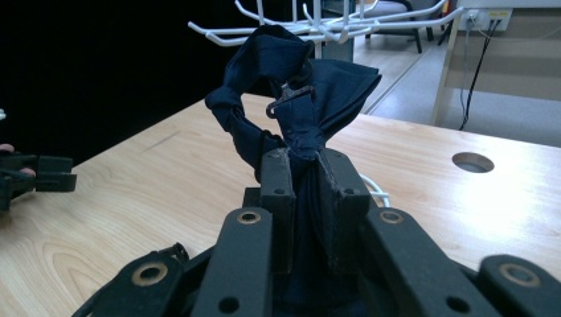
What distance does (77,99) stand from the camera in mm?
991

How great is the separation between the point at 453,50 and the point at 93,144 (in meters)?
1.557

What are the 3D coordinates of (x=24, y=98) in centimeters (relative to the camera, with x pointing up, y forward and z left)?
(18.4, 86.3, 77.1)

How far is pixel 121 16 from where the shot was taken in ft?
3.466

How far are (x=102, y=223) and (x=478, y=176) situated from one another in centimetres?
48.3

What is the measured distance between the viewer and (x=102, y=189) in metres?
0.421

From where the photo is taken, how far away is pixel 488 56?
121.3cm

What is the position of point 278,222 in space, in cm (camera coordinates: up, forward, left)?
(-1.7, 7.8, 0.0)

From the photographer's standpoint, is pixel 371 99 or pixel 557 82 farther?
pixel 371 99

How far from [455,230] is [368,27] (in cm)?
22.6

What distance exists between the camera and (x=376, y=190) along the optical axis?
0.357 m

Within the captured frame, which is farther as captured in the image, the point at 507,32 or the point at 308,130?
the point at 507,32

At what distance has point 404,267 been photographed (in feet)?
0.181

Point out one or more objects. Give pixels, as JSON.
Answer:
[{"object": "held bow tie", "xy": [301, 119]}]

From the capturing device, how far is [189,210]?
0.364 m

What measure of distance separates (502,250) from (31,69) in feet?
3.890

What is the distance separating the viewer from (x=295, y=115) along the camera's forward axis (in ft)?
0.345

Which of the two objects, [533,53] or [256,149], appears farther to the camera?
[533,53]
